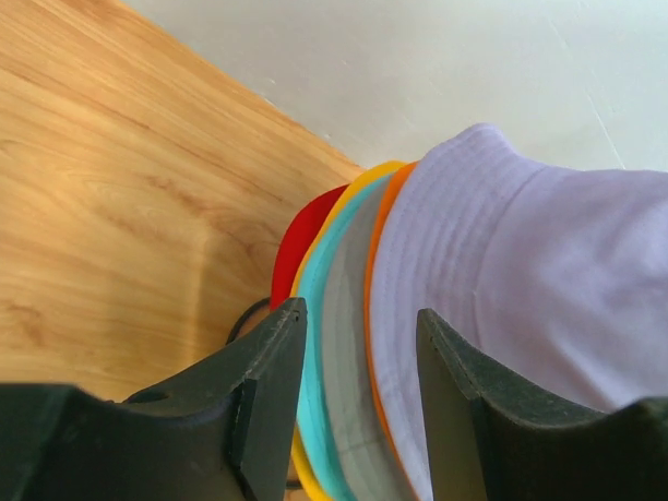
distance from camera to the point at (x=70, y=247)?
0.270 m.
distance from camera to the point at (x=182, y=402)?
0.071 m.
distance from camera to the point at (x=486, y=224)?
0.206 m.
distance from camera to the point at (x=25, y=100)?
0.275 m.
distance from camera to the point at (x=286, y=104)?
0.445 m.
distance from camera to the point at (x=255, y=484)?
0.083 m.
